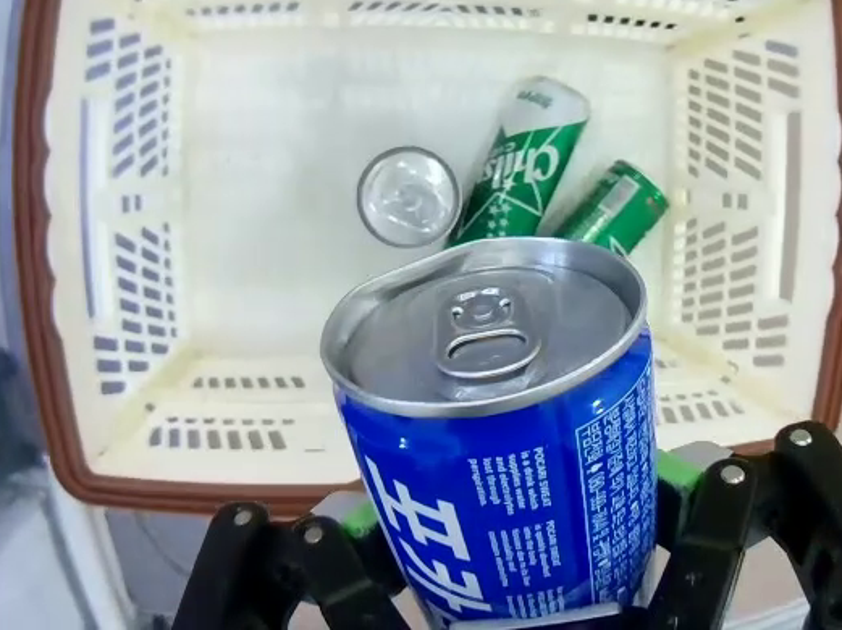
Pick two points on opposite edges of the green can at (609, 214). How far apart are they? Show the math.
Real size: about 4.7 cm
Opposite edges: (588, 196), (639, 240)
Apparent size = sqrt((639 - 588)^2 + (240 - 196)^2) = 67 px
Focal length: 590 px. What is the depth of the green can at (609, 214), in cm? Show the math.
Distance from the camera = focal length * real size / apparent size = 590 * 4.7 / 67 = 41.4 cm
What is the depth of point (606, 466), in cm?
8.8
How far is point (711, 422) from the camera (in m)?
0.30
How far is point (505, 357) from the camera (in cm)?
9.0
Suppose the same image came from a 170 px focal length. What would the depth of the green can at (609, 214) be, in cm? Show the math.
Distance from the camera = focal length * real size / apparent size = 170 * 4.7 / 67 = 11.9 cm
